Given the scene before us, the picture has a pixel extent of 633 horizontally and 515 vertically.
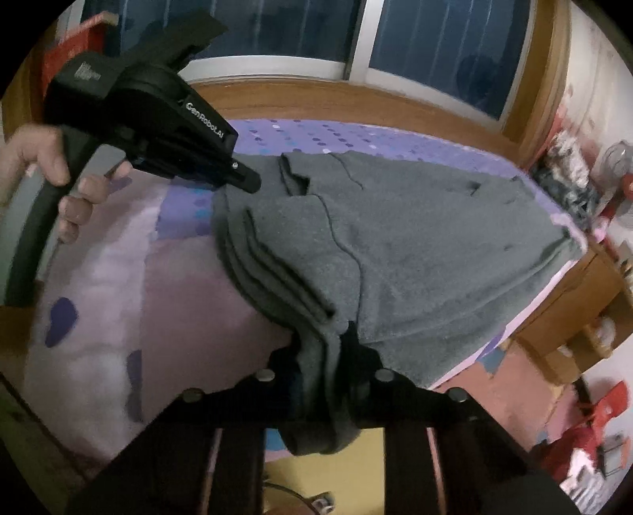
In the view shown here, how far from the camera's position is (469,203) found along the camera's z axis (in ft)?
0.729

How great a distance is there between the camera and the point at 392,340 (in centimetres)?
11.7

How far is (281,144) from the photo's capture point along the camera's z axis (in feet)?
0.955

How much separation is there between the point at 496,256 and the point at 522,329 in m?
1.361

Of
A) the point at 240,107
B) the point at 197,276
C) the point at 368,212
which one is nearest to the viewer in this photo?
the point at 197,276

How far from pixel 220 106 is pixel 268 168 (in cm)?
21.9

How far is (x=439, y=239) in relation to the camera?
0.175 meters

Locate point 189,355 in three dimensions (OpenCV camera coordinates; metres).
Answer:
(-0.066, 0.044, 0.104)

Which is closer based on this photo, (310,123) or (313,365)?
(313,365)

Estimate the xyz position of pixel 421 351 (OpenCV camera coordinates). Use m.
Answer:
(0.054, 0.045, 0.115)

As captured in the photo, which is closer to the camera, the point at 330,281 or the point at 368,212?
the point at 330,281

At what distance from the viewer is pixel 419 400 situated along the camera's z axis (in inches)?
2.51

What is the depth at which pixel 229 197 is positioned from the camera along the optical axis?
177 millimetres

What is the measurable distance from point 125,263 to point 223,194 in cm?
9.8

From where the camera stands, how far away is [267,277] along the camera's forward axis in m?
0.130

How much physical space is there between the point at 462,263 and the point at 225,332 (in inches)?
6.65

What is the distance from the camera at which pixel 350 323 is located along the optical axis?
111 millimetres

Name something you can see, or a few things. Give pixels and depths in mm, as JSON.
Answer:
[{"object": "bed", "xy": [190, 309], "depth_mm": 122}]
